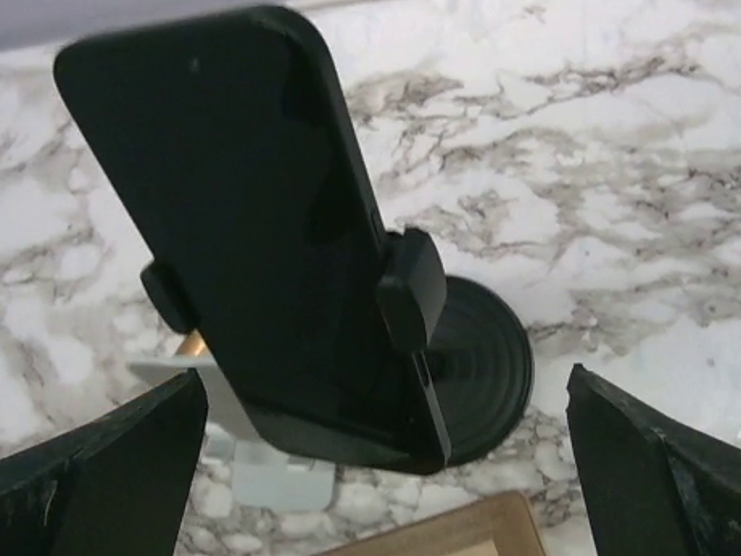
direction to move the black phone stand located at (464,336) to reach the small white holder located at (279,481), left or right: left
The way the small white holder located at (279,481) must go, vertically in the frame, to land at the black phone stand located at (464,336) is up.
